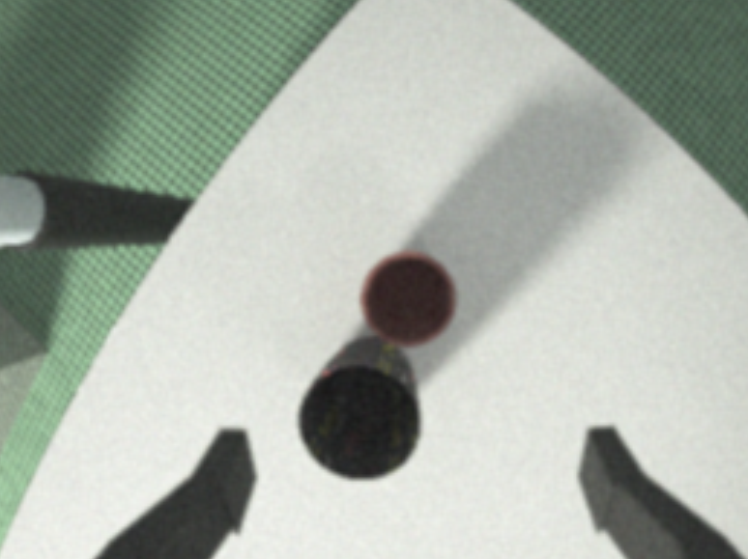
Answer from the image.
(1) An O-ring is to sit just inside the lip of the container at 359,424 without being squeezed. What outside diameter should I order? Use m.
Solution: approximately 0.09 meters
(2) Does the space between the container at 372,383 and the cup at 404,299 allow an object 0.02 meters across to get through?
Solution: no
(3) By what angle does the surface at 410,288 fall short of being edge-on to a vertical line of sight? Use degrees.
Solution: approximately 90°
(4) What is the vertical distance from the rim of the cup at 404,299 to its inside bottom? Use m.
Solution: approximately 0.09 meters
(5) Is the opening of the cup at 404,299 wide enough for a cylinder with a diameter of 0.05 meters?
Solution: yes
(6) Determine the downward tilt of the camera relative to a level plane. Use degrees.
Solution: approximately 85°
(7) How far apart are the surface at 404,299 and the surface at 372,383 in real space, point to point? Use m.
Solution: approximately 0.09 meters
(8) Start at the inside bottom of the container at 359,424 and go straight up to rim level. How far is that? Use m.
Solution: approximately 0.14 meters
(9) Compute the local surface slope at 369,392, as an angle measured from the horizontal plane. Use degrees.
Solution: approximately 0°
